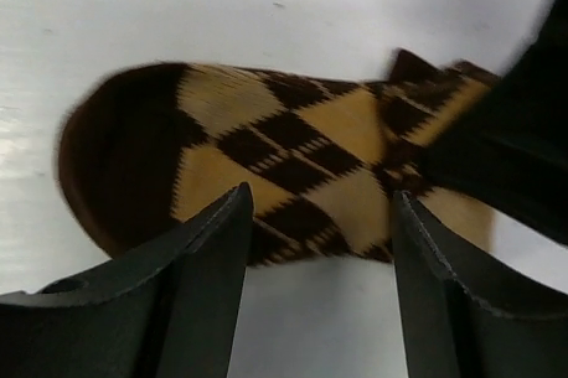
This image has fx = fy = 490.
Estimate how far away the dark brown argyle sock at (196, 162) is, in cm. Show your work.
True size ≈ 13.3 cm
Edge pixels: (58, 168), (420, 154)
Apparent size = √((420 - 58)² + (168 - 154)²) = 362 px
Depth = focal length × true size / apparent size = 490 × 13.3 / 362 = 18.0 cm
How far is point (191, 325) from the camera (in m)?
0.092
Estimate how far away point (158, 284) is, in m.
0.077
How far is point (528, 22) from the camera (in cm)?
29.5
